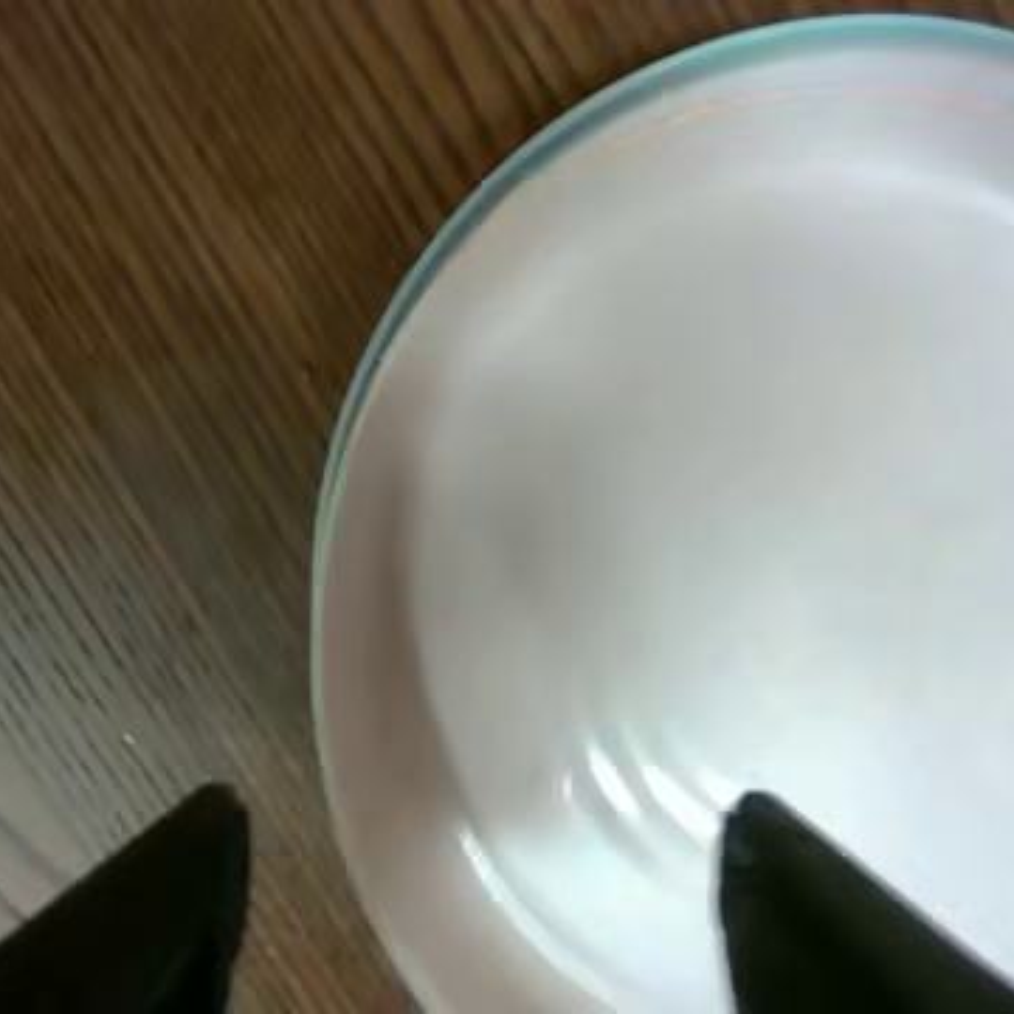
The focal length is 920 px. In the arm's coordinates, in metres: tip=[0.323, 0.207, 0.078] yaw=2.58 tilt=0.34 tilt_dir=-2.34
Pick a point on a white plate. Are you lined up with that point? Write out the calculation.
White plate: at (852, 483)
Going straight down, the gripper lands at: (451, 634)
Error right in the picture ≈ 0.079 m
Error up in the picture ≈ 0.030 m
Picture right, in the arm's axes = (cos(yaw), sin(yaw)) = (cos(2.58), sin(2.58)) = (-0.846, 0.533)
Picture up, in the arm's axes = (-sin(yaw), cos(yaw)) = (-0.533, -0.846)
Move = error right × picture right + error up × picture up = 0.079 × (-0.846, 0.533) + 0.030 × (-0.533, -0.846) = (-0.083, 0.017) m
Target = tip + move = (0.323, 0.207) + (-0.083, 0.017) = (0.240, 0.224) m
Length of the move = √((-0.083)² + 0.017²) = 0.085 m
Lined up (within 0.02 m)? 0.085 ≥ 0.02, so no
